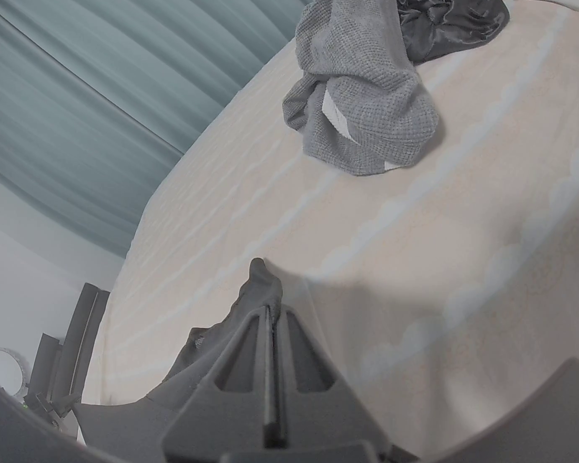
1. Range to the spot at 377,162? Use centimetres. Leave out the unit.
16.6
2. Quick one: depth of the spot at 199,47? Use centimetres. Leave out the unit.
86.0
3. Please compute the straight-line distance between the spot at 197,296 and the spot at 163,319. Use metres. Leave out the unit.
0.107
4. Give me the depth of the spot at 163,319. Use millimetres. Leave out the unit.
317
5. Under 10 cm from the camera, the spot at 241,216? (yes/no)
No
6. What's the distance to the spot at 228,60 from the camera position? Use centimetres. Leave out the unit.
95.0
